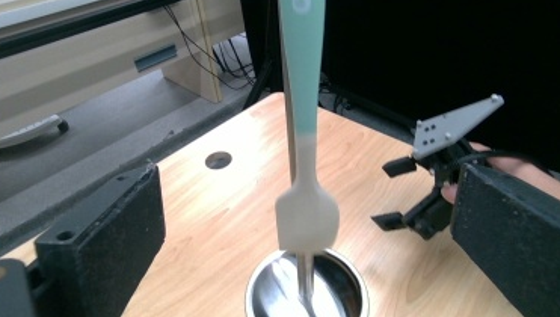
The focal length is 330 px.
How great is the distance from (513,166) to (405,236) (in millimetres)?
160

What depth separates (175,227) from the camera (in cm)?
48.7

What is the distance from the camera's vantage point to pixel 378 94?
1.61 metres

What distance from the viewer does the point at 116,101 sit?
198.6 centimetres

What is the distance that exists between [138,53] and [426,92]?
128.9 cm

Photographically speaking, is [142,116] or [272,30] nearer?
[272,30]

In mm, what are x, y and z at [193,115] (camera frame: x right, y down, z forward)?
(-481, -240, 1815)

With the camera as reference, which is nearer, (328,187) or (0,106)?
(328,187)

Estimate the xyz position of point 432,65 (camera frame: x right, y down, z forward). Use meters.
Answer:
(0.620, -0.378, 1.340)

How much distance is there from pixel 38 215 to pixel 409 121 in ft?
5.55

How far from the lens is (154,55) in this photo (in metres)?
1.52

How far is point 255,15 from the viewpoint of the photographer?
1.64 m

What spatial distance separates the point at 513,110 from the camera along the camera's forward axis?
4.001ft

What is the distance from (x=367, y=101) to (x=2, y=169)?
1.85 metres

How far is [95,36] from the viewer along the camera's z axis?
1296 mm

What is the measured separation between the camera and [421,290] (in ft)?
1.28

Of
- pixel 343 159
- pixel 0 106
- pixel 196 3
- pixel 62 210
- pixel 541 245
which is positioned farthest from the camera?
pixel 196 3

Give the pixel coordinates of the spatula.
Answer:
(304, 121)
